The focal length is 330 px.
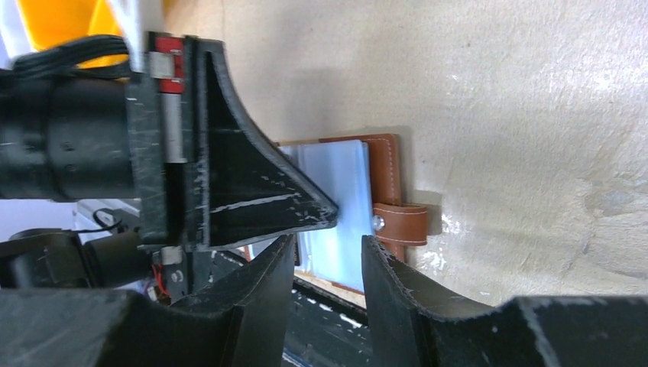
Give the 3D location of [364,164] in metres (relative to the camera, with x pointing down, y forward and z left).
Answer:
(-0.013, 0.190, -0.019)

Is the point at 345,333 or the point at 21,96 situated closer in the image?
the point at 21,96

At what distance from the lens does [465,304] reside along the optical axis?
74 mm

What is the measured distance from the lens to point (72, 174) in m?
0.135

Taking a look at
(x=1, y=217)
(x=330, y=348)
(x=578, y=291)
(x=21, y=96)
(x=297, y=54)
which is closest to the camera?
(x=21, y=96)

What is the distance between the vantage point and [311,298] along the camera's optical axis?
26.1 cm

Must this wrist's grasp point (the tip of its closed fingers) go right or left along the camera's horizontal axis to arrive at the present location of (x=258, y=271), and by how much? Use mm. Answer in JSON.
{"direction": "left", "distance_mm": 19}

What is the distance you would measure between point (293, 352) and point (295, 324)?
2.7 cm

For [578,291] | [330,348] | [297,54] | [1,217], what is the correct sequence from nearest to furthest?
[578,291], [297,54], [330,348], [1,217]

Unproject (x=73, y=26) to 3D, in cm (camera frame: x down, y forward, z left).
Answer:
(-17.4, 35.2, 27.5)

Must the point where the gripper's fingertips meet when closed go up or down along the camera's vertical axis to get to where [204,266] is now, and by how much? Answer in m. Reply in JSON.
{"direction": "down", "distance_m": 0.057}

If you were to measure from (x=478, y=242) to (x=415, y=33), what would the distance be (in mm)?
118

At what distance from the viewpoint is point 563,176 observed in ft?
0.486

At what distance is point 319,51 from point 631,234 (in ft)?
0.628

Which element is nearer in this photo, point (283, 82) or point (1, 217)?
point (283, 82)

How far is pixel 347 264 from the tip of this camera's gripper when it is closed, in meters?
0.077

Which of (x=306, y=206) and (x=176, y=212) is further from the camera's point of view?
(x=306, y=206)

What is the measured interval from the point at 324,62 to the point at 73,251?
0.327m

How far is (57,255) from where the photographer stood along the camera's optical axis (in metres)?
0.325

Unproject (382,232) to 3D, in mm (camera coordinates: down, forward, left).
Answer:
(26, 191, -30)

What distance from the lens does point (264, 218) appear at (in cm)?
18.4

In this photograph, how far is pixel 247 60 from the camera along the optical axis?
263 millimetres

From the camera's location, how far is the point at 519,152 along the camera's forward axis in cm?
15.8

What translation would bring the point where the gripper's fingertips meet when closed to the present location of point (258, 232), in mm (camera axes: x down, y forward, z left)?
(-2, 35, 38)

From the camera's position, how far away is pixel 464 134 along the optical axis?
6.76 inches

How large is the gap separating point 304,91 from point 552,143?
153 millimetres
